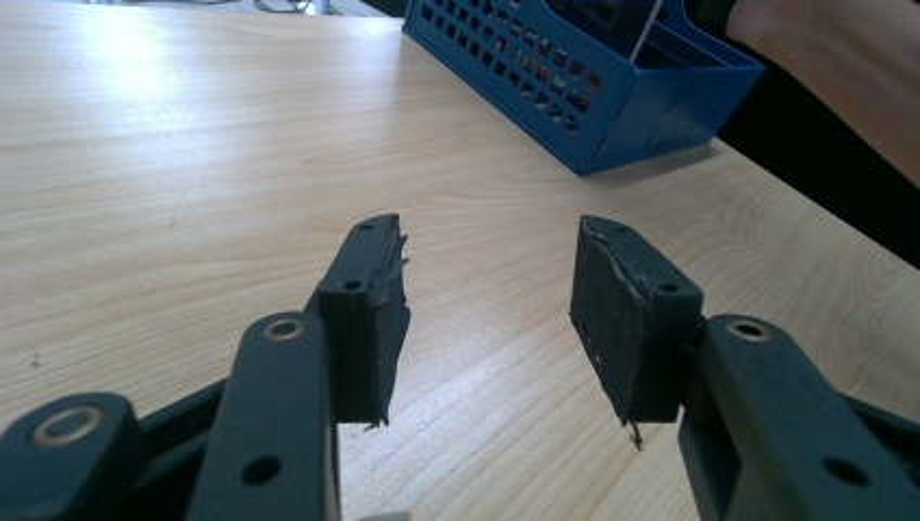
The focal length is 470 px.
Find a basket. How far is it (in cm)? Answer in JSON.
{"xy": [610, 113], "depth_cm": 34.4}
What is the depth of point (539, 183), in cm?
34.7
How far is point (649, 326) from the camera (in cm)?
7.9
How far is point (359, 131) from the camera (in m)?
0.323
